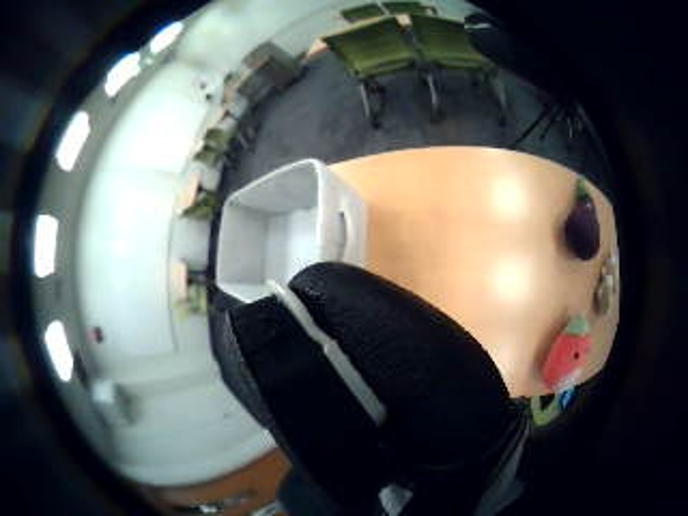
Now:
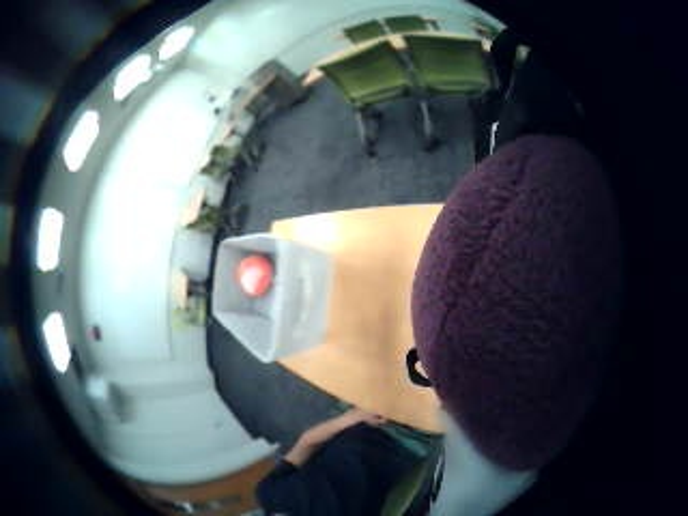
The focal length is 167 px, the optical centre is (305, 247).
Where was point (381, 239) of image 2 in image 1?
[420, 178]
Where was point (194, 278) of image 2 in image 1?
[193, 267]
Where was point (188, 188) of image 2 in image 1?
[182, 174]
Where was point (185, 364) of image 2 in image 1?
[190, 356]
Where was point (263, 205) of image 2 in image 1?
hidden
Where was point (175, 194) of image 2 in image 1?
[169, 181]
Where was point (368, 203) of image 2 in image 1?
hidden
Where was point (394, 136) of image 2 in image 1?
[398, 109]
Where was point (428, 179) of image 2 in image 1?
hidden
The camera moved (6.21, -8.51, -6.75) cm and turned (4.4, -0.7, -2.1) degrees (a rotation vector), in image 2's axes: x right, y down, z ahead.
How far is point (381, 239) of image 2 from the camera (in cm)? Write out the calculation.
Match in image 1: (420, 178)
Lens distortion: too large to triangulate
Depth by eye ≈ 33.2 cm
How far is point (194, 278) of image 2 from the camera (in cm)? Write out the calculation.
Match in image 1: (193, 267)
Lens distortion: too large to triangulate
Depth by eye ≈ 236.4 cm
